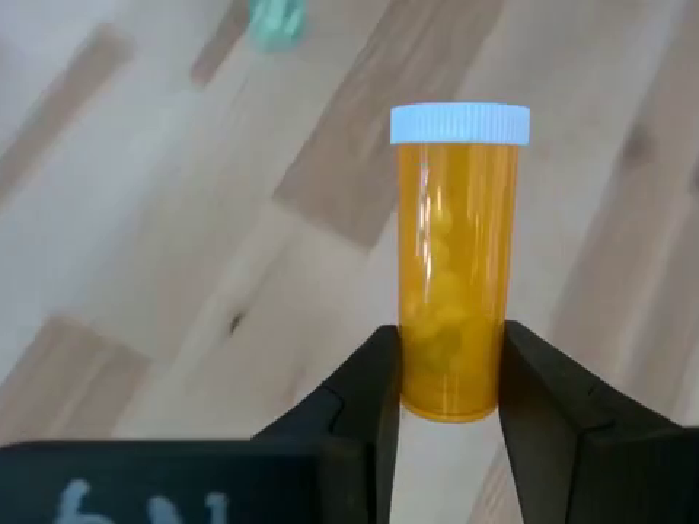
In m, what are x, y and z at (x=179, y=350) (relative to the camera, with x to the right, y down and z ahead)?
(-0.061, 0.032, 0.178)

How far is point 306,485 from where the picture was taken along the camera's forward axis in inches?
1.63

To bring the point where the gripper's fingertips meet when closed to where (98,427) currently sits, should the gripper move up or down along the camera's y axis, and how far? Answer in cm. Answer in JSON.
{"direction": "down", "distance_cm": 3.8}

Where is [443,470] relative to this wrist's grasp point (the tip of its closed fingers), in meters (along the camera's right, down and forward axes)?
(0.017, 0.066, 0.081)

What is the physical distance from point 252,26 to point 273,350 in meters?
0.132

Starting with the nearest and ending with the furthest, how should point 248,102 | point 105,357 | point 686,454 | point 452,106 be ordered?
point 686,454 → point 452,106 → point 105,357 → point 248,102

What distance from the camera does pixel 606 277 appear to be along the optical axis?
0.213m

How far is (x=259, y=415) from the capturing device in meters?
0.180

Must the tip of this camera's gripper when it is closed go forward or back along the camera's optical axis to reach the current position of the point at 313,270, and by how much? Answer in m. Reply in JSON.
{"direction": "forward", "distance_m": 0.083}

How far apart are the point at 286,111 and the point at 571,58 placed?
145 millimetres

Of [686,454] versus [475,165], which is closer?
[686,454]

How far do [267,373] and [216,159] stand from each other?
8.5cm

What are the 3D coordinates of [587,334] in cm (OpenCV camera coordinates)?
(11.0, 3.3, 20.8)

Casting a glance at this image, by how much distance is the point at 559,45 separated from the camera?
0.226 meters

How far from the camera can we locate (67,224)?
17.8 cm

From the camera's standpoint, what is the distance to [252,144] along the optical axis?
0.635 feet

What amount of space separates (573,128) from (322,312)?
0.493 feet

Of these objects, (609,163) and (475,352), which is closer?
(475,352)

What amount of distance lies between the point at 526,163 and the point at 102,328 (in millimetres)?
187

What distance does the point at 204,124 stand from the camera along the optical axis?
191mm

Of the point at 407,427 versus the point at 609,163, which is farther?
the point at 609,163

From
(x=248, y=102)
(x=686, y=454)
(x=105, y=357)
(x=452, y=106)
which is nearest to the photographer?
(x=686, y=454)

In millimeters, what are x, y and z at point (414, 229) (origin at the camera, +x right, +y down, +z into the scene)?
(12, -6, 89)

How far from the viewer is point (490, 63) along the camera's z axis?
21.8cm

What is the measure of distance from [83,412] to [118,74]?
0.124m

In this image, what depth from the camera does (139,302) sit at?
17.8 centimetres

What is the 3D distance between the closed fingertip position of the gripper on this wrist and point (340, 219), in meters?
0.098
